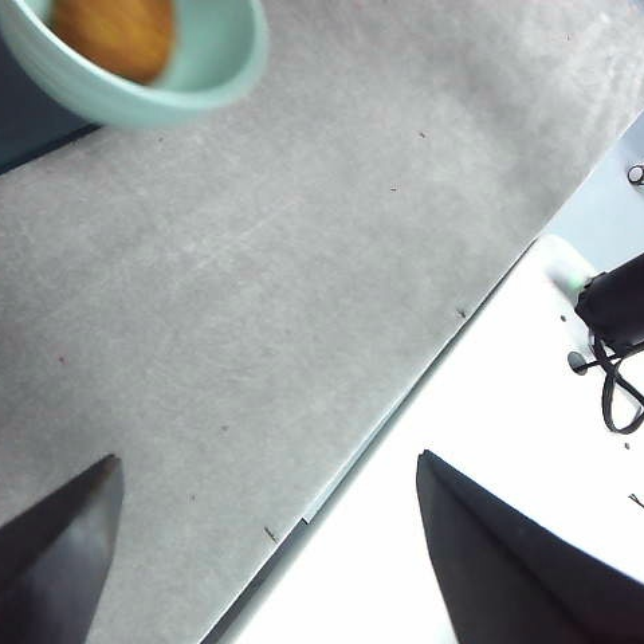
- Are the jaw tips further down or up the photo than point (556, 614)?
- Up
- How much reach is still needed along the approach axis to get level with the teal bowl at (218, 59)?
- 306 mm
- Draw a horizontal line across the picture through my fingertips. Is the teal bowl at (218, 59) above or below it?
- Above
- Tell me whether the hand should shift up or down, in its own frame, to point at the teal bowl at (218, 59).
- Up
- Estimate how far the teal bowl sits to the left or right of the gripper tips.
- Left by 34 mm
